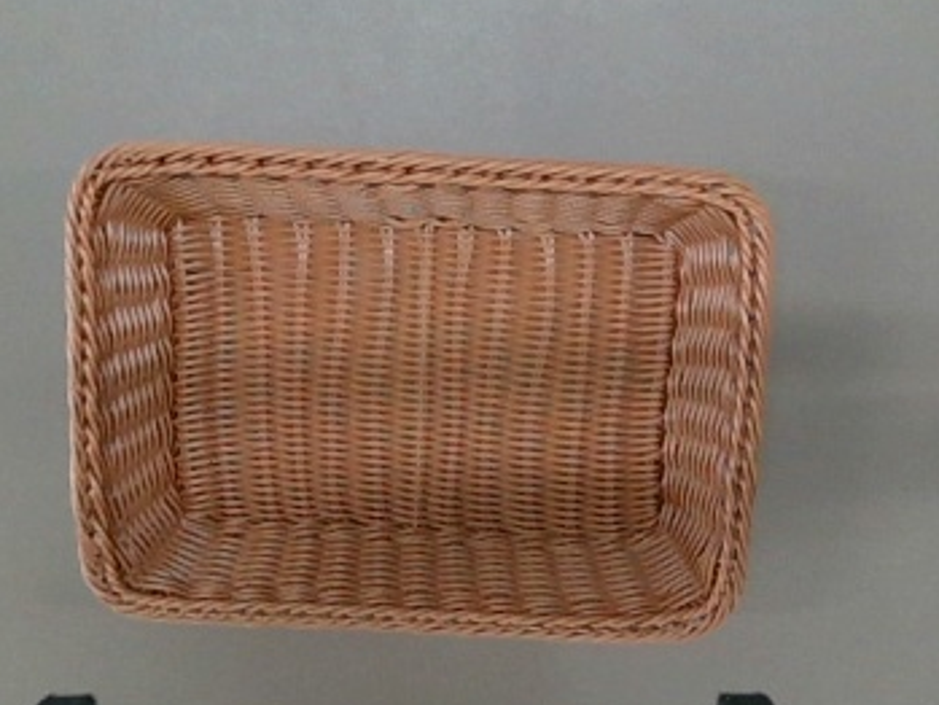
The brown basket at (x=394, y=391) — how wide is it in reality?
24 cm
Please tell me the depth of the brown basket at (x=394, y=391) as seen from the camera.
Looks like 57 cm.
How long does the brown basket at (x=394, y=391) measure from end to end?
close to 34 cm
